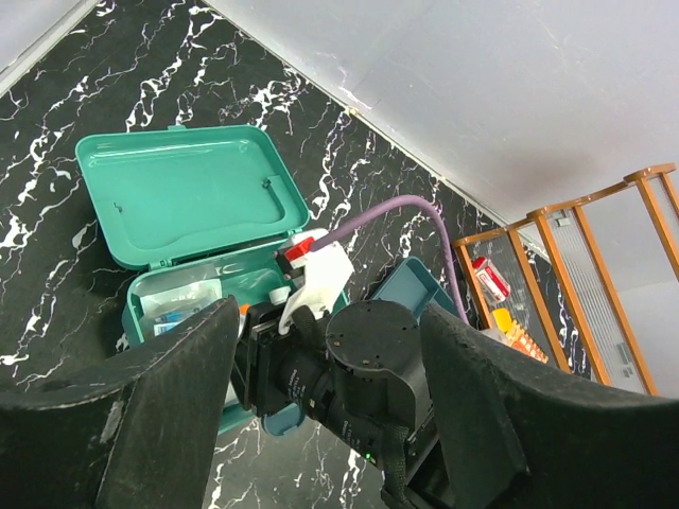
Q1. Work out how far the surface at (204, 405) is from the camera's viewpoint. (in centimeters) Just the number.
A1. 11.2

Q2. Order the surface at (416, 52) and the surface at (69, 30) by distance to the camera: which is closest?
A2. surface at (69, 30)

Q3. Does the camera see the surface at (298, 389) from a shorter distance than the surface at (295, 90)?
A3. Yep

Q4. Need depth of the surface at (294, 135) from the camera. (in centimeters) Just the number.
A4. 65.7

Q5. How long would a straight line from the surface at (416, 52) to the surface at (294, 135) be, in centimeters? Just the number.
A5. 22.9

Q6. What's the depth to the surface at (243, 209), in centimeters? Just the number.
A6. 47.7

Q7. Compute the norm of the vector from the surface at (243, 209) to the surface at (298, 389). (in centimeters) Just the number.
A7. 23.8

